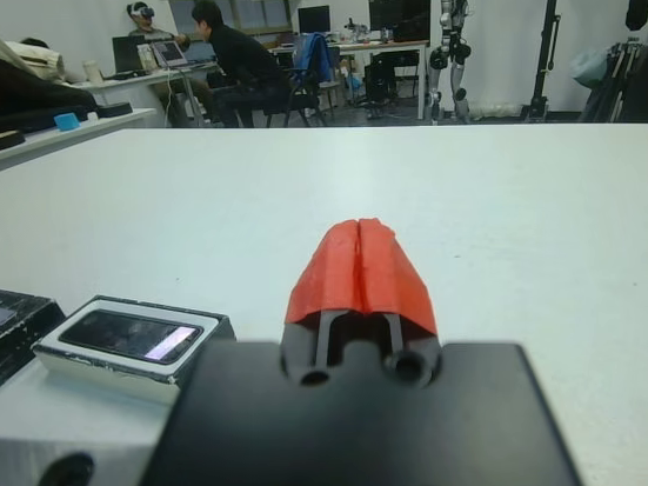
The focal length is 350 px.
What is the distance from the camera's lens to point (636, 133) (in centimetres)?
44.9

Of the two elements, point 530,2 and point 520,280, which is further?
point 530,2

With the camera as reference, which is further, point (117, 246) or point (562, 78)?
point (562, 78)

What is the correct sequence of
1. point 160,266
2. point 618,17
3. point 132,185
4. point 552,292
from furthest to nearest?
point 618,17, point 132,185, point 160,266, point 552,292

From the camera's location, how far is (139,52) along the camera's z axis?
7.844 ft

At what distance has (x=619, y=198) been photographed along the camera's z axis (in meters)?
0.304

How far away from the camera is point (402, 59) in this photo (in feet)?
9.532

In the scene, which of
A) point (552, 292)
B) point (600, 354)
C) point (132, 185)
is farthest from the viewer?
point (132, 185)

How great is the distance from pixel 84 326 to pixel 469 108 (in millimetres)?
2787

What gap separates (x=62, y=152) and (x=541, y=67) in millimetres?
2325

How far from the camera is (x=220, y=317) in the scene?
21.2 cm

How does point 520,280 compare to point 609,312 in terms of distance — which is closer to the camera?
point 609,312

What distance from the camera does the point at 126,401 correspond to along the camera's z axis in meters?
0.194

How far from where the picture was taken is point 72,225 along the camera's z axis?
41.4 cm

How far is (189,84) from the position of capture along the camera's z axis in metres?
2.644

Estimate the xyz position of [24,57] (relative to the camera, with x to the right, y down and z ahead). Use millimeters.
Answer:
(-791, -490, 999)

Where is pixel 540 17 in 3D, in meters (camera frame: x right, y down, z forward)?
(1.346, -1.408, 2.125)

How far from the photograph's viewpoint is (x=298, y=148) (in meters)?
0.574

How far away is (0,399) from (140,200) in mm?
287

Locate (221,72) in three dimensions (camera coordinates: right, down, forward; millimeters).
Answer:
(-632, -1062, 2315)

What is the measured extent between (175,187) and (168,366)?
1.133 ft

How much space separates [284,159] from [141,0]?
123.10 inches

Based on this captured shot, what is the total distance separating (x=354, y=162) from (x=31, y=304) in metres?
0.365
